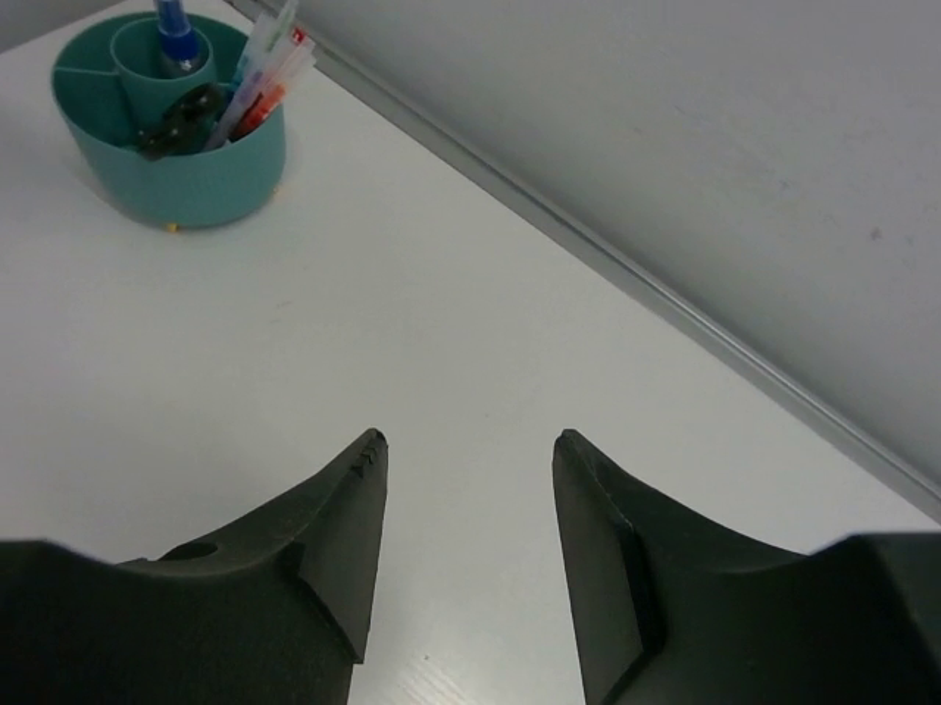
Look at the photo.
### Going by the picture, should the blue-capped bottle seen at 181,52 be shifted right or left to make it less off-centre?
right

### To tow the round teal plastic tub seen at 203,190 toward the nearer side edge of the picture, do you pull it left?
yes

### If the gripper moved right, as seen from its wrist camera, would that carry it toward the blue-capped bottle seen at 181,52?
no

